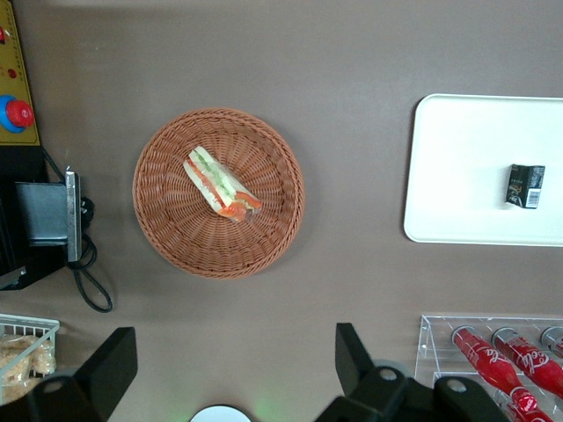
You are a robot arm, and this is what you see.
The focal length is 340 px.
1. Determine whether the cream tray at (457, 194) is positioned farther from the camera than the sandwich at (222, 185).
Yes
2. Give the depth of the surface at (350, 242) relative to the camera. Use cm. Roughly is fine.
65 cm
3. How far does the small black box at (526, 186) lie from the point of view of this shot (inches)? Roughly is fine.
23 in
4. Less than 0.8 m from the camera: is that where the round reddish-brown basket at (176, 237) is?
Yes
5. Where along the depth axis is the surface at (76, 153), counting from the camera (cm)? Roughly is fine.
62 cm
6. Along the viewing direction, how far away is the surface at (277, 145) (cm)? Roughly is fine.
56 cm
